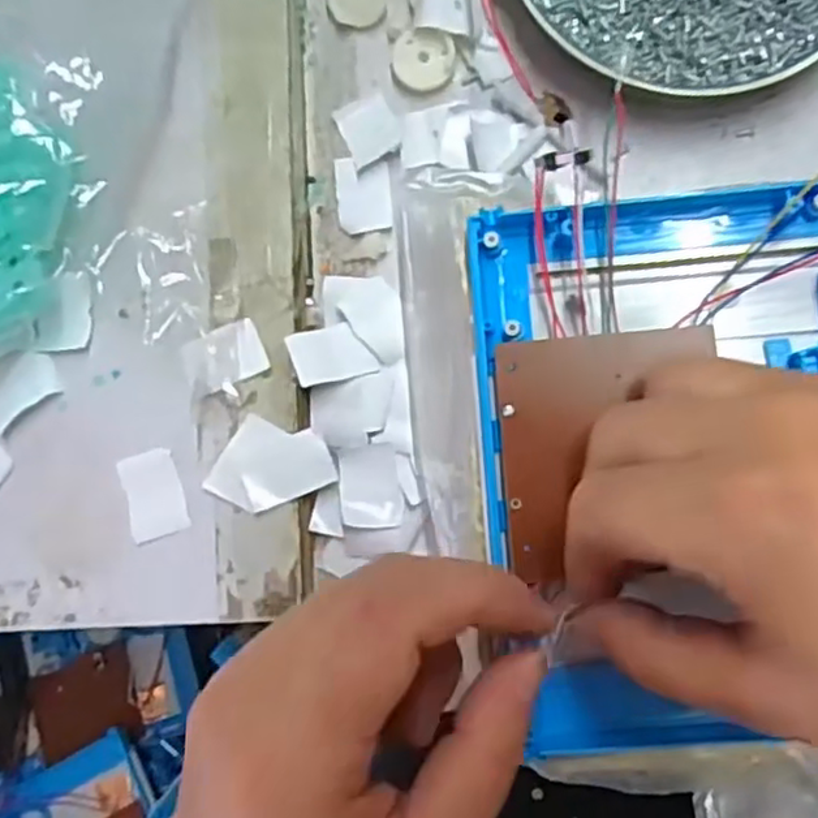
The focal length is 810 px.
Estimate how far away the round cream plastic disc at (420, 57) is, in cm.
29.5
